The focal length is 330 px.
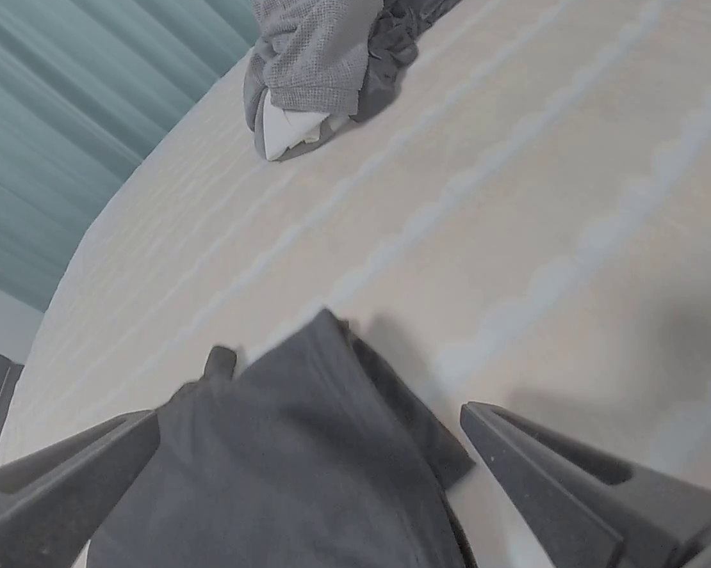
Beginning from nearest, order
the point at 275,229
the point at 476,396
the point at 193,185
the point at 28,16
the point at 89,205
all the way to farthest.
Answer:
the point at 476,396, the point at 275,229, the point at 193,185, the point at 28,16, the point at 89,205

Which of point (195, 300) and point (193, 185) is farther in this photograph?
point (193, 185)

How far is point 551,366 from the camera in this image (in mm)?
122

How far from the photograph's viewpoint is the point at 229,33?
109.9 cm

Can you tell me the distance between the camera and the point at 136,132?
126.9 cm

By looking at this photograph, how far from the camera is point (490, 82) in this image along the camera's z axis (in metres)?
0.209

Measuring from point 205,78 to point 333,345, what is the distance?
1541 mm

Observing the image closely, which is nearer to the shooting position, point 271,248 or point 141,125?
point 271,248

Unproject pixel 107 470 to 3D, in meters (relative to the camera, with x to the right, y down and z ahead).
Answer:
(-0.056, 0.046, 0.060)

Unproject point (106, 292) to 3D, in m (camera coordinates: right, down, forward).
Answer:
(-0.454, 0.026, 0.507)

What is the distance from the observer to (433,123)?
22.3cm

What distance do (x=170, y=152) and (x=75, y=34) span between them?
920 millimetres

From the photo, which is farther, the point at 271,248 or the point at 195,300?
the point at 195,300

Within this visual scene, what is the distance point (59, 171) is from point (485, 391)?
202.3 cm

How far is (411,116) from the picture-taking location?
24.1 cm

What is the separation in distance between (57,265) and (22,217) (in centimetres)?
41.1

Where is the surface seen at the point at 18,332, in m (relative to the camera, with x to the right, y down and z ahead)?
(-2.343, 0.422, 1.625)

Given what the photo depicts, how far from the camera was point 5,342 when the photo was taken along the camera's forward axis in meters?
1.506

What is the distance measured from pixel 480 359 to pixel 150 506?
21.1 cm

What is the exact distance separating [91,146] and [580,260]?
73.97 inches

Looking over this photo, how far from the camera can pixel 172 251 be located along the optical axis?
0.393 m

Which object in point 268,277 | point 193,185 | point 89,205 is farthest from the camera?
point 89,205

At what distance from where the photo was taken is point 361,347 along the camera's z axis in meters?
0.172
